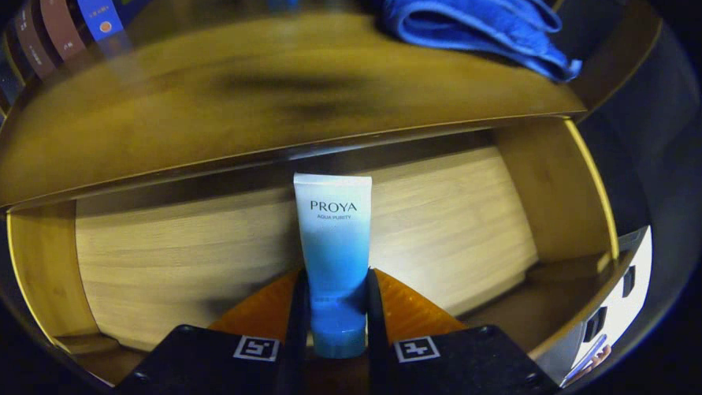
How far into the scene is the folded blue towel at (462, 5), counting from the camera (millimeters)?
93

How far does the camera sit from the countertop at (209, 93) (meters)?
0.099

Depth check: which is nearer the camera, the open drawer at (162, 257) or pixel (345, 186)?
pixel (345, 186)

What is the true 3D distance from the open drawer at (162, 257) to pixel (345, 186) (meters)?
0.179

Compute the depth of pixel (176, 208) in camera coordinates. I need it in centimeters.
18.2

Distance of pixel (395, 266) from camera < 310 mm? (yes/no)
Yes.

